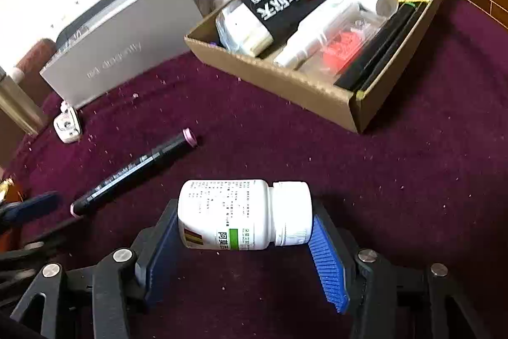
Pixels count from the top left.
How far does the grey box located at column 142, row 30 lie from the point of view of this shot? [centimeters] Close to 28.3 centimeters.
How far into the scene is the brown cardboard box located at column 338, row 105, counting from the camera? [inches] Approximately 5.3 inches.
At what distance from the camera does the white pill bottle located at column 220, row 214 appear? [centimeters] Depth: 10.1 centimeters.
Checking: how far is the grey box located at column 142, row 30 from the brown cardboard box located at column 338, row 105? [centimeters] Best guess: 26.2 centimeters.
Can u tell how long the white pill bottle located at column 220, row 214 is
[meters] My estimate is 0.056 meters.
